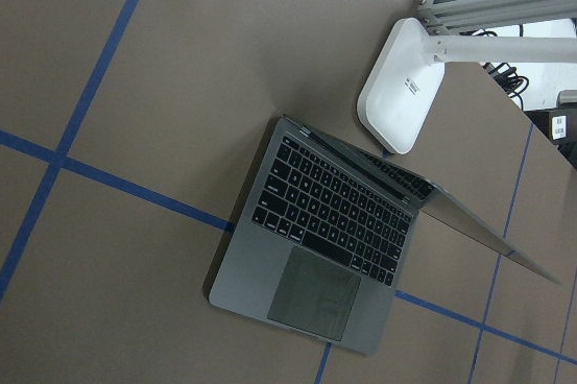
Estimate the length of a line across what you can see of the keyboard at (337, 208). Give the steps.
Physical span: about 10.2 cm
Edges: (317, 253), (352, 179)
Span in the image = sqrt((352 - 317)^2 + (253 - 179)^2) = 82 px
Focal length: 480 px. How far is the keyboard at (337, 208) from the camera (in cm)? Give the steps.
Distance from the camera = focal length * physical span / span in the image = 480 * 10.2 / 82 = 59.7 cm
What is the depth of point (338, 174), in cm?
59.5
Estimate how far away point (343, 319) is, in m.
0.613
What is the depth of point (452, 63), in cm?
76.1
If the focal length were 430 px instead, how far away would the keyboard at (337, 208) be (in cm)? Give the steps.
Distance from the camera = focal length * physical span / span in the image = 430 * 10.2 / 82 = 53.5 cm
